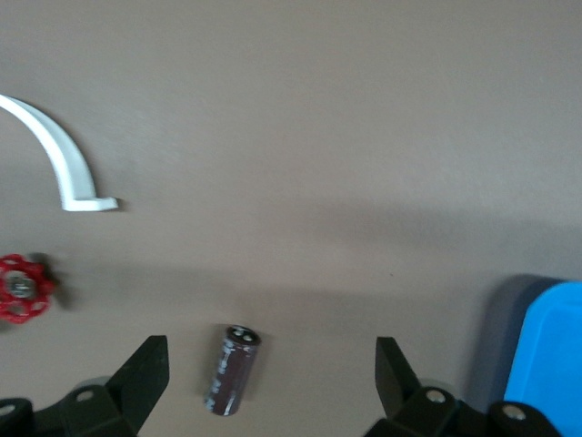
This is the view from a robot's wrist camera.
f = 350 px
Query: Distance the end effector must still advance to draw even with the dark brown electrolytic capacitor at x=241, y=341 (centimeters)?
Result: 9.9 cm
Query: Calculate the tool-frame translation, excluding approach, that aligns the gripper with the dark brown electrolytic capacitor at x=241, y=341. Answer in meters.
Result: Left 0.030 m, then down 0.037 m
